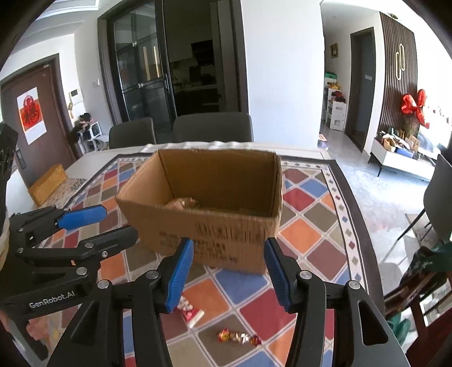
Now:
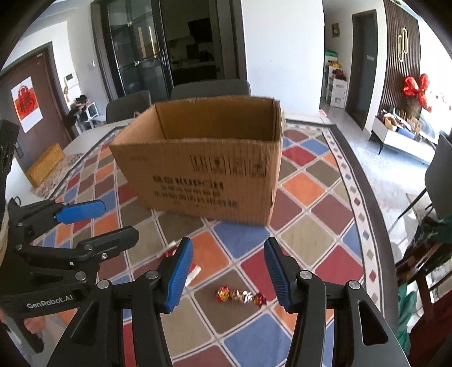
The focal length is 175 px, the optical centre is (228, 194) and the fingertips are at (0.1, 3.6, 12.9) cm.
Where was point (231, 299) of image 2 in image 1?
[231, 340]
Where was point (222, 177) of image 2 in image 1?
[224, 241]
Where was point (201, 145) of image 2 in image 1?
[205, 217]
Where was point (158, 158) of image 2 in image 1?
[164, 219]
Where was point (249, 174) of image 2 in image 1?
[249, 241]
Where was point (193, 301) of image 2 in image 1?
[197, 340]
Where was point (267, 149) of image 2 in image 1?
[266, 224]
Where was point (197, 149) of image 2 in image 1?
[201, 220]
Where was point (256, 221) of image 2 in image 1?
[254, 272]
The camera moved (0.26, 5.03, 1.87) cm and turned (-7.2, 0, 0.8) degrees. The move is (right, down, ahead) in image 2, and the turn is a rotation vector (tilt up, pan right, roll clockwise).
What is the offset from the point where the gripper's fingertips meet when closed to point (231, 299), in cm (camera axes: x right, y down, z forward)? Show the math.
In image 1: (231, 340)
Lens distortion: too large to triangulate
Estimated depth: about 19.3 cm
Right of the camera: about 0.4 cm
Down from the camera: about 13.3 cm
From the fingertips = (right, down, depth) - fingertips = (0.4, 13.3, 19.3) - (0.1, 3.6, 12.9) = (0.3, 9.7, 6.4) cm
Between the fingers? no
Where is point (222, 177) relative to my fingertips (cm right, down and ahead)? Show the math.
In image 1: (224, 241)
Lens distortion: small
Without the rotation = (224, 241) rotated by (7.2, 0, -0.8) degrees = (225, 218)
Disparity in y = 218 - 177 = 41 px
Pixels from centre = 218 - 194 = 24 px
Depth = (focal length * move down - pixels from centre * move ahead) / disparity = (175 * 5.03 - 24 * 1.87) / 41 = (880.25 - 44.88) / 41 = 835.37 / 41 = 20.4 cm
Right of the camera = (x - centre x) * depth / focal length = (222 - 228) * 20.4 / 175 = -0.7 cm
Down from the camera = (y - centre y) * depth / focal length = (177 - 194) * 20.4 / 175 = -2.0 cm
From the fingertips = (right, down, depth) - fingertips = (-0.7, -2.0, 20.4) - (0.1, 3.6, 12.9) = (-0.8, -5.6, 7.5) cm
Between the fingers? no
